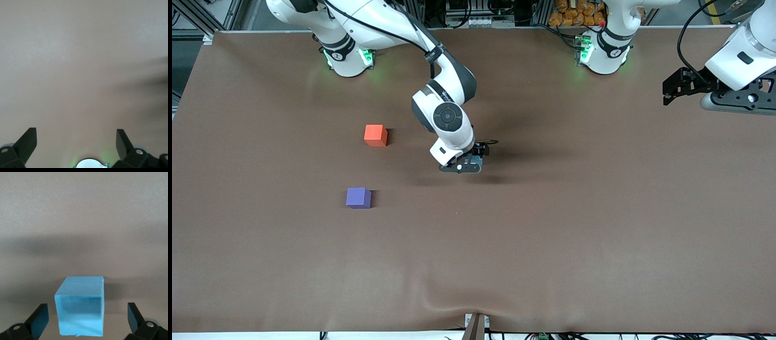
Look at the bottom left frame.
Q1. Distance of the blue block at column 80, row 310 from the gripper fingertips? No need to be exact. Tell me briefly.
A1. About 0.01 meters straight-line.

